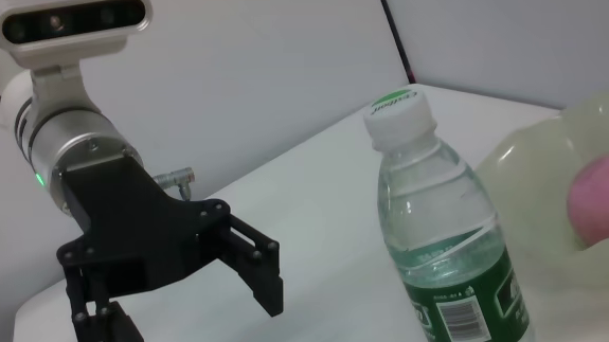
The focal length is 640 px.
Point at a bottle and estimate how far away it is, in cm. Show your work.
Pixel: (443, 236)
Endpoints: (394, 263), (497, 220)
Span in the image = √((497 − 394)² + (263 − 220)²) = 112 px
Real span ≈ 5.7 cm
Depth = focal length × real span / span in the image = 640 × 5.7 / 112 = 32.6 cm
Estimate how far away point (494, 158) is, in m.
0.500
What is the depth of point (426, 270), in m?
0.336
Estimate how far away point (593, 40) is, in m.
0.549
